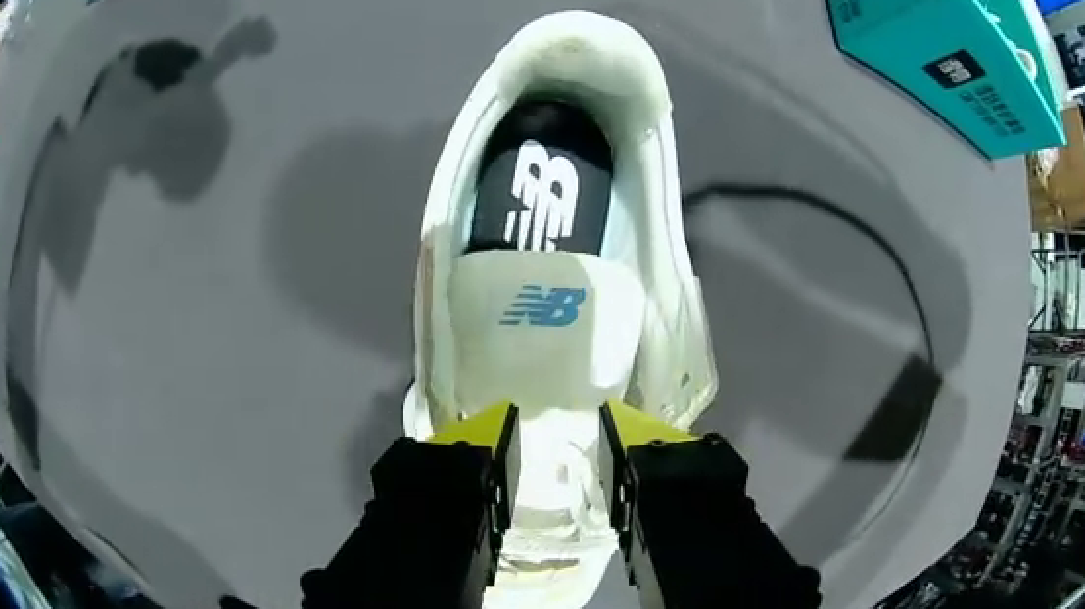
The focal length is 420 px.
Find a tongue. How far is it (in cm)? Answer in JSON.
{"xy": [547, 322], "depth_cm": 13.3}
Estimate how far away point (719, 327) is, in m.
0.232
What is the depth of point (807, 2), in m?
0.262
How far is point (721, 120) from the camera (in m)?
0.239
